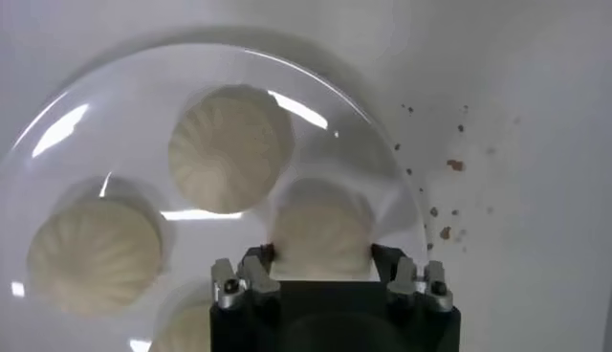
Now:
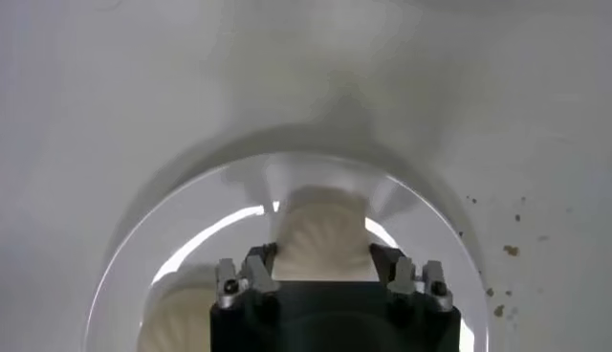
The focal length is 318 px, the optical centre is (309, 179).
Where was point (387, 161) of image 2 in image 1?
[311, 68]
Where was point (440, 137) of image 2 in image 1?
[368, 41]
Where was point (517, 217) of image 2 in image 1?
[461, 128]
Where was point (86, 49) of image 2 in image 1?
out of view
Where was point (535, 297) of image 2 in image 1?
[485, 218]
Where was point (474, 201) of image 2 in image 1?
[411, 110]
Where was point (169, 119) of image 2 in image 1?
[76, 28]
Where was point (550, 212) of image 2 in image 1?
[496, 122]
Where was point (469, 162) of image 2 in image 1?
[402, 67]
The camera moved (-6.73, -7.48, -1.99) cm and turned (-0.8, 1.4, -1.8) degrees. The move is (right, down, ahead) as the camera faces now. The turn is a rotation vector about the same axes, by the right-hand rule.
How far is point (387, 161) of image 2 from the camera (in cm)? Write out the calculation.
Same point in image 1: (311, 68)
Lens distortion: small
Corrected for the turn = (311, 68) rotated by (0.8, -1.4, 1.8) degrees = (307, 63)
Parallax in y = 63 - 161 = -98 px
Pixels from centre = 63 - 179 = -116 px
Depth = (focal length * move down - pixels from centre * move ahead) / parallax = (318 * (-7.48) - (-116) * (-1.99)) / (-98) = (-2378.64 - 230.84) / (-98) = -2609.48 / (-98) = 26.6 cm
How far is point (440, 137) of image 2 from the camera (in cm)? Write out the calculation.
Same point in image 1: (368, 41)
Lens distortion: small
Corrected for the turn = (368, 41) rotated by (0.8, -1.4, 1.8) degrees = (365, 38)
Parallax in y = 38 - 137 = -99 px
Pixels from centre = 38 - 179 = -141 px
Depth = (focal length * move down - pixels from centre * move ahead) / parallax = (318 * (-7.48) - (-141) * (-1.99)) / (-99) = (-2378.64 - 280.59) / (-99) = -2659.23 / (-99) = 26.9 cm
